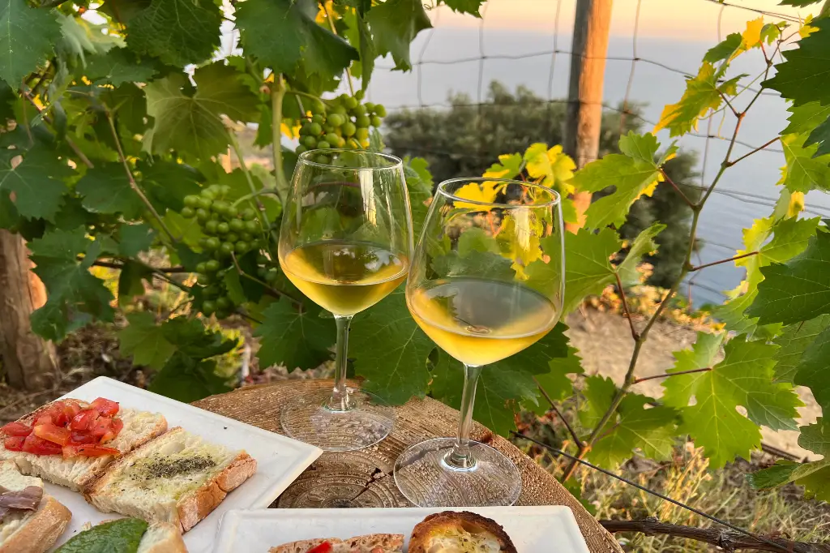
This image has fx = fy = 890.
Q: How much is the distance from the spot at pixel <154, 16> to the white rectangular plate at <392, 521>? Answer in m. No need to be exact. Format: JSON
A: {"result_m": 0.56}
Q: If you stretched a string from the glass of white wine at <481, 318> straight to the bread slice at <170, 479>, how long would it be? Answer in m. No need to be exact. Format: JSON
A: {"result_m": 0.25}
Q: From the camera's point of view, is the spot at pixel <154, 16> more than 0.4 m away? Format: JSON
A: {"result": true}
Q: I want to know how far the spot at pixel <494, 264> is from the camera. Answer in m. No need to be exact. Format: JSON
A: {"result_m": 0.59}
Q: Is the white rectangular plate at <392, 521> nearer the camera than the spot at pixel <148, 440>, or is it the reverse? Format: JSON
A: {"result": "white rectangular plate at <392, 521>"}
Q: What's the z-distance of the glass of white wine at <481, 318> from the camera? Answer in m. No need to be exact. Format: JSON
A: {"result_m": 0.58}
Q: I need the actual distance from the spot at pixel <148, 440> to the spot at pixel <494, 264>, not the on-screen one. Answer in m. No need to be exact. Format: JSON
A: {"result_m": 0.29}
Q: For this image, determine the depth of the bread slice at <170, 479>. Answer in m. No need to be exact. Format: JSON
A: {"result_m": 0.62}
